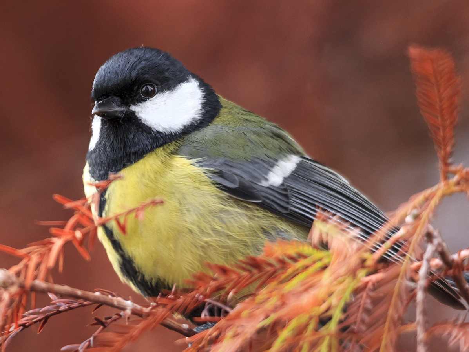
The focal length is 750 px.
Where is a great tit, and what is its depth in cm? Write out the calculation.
Location: (203, 176)
Edge pixels: (92, 126), (462, 306)
Size in pixels = √((462 − 92)² + (306 − 126)²) = 411 px
True size ≈ 9.7 cm
Depth = focal length × true size ÷ size in pixels = 750 × 9.7 ÷ 411 = 17.7 cm
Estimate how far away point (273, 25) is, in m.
0.213
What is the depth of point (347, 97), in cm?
23.4
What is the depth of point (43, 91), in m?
0.201
